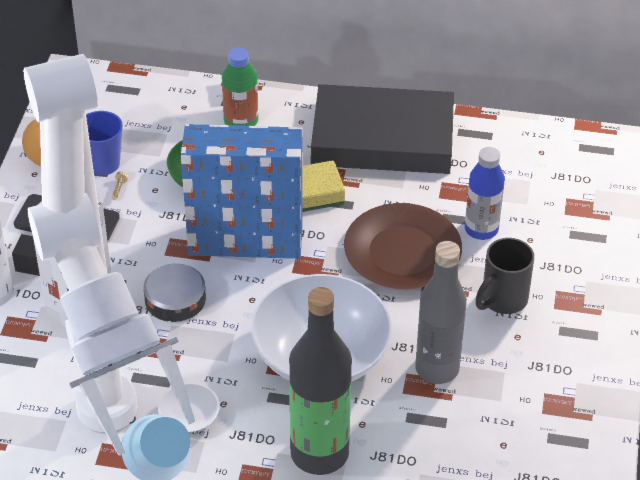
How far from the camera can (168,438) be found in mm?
1788

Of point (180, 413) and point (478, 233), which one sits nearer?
point (180, 413)

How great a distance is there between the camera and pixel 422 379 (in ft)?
7.43

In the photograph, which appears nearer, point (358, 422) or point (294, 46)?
point (358, 422)

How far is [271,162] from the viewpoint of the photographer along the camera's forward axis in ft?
7.46

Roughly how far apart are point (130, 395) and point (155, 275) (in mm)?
211

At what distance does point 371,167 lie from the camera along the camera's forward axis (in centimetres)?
253.5

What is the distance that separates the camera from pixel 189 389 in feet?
7.33

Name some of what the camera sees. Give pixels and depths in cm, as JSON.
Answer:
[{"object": "cup", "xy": [105, 141], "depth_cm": 246.6}, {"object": "plate", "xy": [398, 244], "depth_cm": 242.8}]

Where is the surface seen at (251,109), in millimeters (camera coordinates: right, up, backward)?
(-104, 198, -2572)

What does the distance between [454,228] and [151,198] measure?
1.471 feet

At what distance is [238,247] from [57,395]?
0.34 meters

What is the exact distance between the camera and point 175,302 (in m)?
2.31

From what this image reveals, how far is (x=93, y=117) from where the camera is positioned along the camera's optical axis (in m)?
2.51

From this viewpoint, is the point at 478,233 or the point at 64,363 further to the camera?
the point at 478,233

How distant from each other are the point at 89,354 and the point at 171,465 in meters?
0.15

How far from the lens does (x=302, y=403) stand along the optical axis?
2.06m

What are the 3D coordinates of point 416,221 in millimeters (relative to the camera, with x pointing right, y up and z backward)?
(140, 27, -2454)
